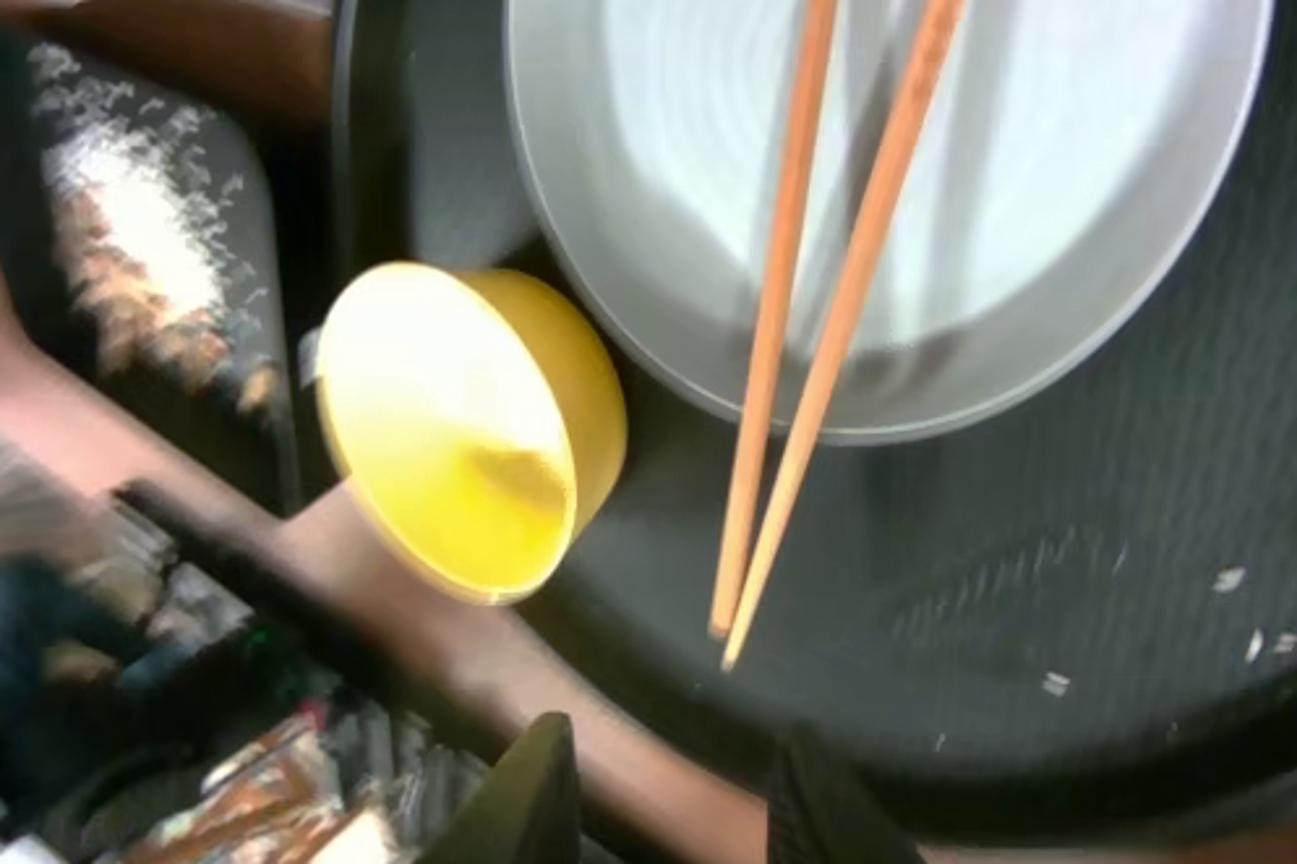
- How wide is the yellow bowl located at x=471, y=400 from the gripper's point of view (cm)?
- 11.5 centimetres
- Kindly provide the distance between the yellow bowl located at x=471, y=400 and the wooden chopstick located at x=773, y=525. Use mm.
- 150 millimetres
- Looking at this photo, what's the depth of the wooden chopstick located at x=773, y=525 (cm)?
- 24.6 centimetres
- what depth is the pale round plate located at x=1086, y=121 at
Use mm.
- 190 millimetres
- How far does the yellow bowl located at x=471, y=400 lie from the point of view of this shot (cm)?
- 34.1 centimetres
